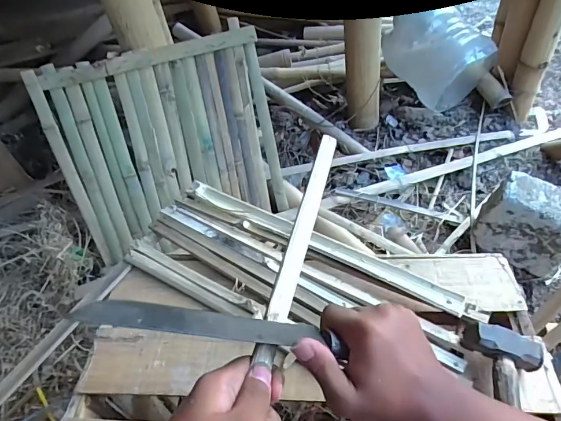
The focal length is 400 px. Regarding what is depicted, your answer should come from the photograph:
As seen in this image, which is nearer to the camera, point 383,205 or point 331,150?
point 331,150

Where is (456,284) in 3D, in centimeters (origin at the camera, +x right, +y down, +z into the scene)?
(24.8, 10.5, 56.8)

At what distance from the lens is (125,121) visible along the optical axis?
2.968 feet

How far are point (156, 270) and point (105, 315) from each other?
0.393 meters

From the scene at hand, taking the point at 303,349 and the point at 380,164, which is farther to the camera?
the point at 380,164

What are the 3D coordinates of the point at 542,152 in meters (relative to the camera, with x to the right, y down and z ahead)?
(0.745, -0.166, 1.145)

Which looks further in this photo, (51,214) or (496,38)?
(496,38)

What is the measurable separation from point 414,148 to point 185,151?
25.49 inches

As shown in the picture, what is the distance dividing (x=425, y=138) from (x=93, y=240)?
972 millimetres

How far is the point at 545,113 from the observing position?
128.1 cm

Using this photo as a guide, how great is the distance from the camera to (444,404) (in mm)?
298

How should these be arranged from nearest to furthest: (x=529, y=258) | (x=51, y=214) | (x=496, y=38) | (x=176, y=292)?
(x=176, y=292) < (x=529, y=258) < (x=51, y=214) < (x=496, y=38)

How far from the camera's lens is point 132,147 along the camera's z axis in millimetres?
923

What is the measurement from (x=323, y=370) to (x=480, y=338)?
10.25 inches

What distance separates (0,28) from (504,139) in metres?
1.677

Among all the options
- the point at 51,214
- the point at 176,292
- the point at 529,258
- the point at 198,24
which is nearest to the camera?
the point at 176,292

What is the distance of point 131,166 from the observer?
933 mm

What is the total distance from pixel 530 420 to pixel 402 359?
3.63 inches

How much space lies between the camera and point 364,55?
3.644 ft

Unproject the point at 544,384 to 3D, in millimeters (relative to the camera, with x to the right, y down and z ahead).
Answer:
(308, 203, 469)

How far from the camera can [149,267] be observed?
637 mm

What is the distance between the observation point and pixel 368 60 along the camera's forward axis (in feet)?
3.667

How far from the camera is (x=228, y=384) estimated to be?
10.53 inches
